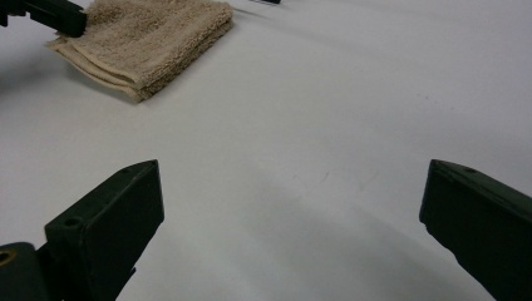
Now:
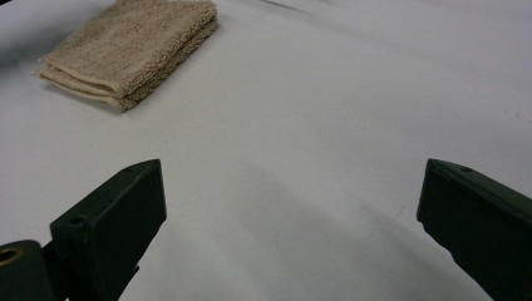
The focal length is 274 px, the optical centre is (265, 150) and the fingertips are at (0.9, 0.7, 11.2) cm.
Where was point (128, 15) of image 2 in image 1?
[148, 6]
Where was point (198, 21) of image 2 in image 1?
[215, 22]
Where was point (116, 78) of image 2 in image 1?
[136, 70]
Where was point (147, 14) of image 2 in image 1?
[166, 10]
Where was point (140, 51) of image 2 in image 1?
[159, 47]
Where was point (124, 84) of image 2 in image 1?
[144, 77]
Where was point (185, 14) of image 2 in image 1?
[202, 14]
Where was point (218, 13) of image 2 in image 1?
[233, 15]
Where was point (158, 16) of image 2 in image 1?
[177, 14]
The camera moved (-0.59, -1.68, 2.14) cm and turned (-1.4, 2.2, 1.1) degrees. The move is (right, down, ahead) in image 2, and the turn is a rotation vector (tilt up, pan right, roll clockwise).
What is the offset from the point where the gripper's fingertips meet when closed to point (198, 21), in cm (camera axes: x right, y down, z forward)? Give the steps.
Same point in image 1: (215, 22)
Lens distortion: small
With the camera's turn undone = (215, 22) rotated by (1.4, -2.2, -1.1) degrees = (201, 14)
Disparity in y = 14 − 21 = -7 px, too small to triangulate
Depth ≈ 22.9 cm
Right of the camera = (x − centre x) × depth / focal length = (198 − 265) × 22.9 / 274 = -5.6 cm
Down from the camera = (y − centre y) × depth / focal length = (21 − 150) × 22.9 / 274 = -10.8 cm
Offset = (right, down, depth) − fingertips = (-5.6, -10.8, 22.9) − (0.9, 0.7, 11.2) = (-6.5, -11.5, 11.7) cm
If I closed now, would that point be between the fingertips? no
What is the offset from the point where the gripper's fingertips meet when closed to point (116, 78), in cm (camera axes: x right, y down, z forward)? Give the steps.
Same point in image 1: (136, 70)
Lens distortion: small
With the camera's turn undone = (136, 70) rotated by (1.4, -2.2, -1.1) degrees = (120, 64)
Disparity in y = 64 − 78 = -14 px
Pixels from centre = 64 − 150 = -86 px
Depth = (focal length × move down − pixels from centre × move ahead) / disparity = (274 × (-1.68) − (-86) × 2.14) / (-14) = (-460.32 − (-184.04)) / (-14) = -276.28 / (-14) = 19.7 cm
Right of the camera ≈ -10.9 cm
Down from the camera ≈ -5.2 cm
Offset = (right, down, depth) − fingertips = (-10.9, -5.2, 19.7) − (0.9, 0.7, 11.2) = (-11.8, -5.9, 8.5) cm
If I closed now, would that point be between the fingertips? no
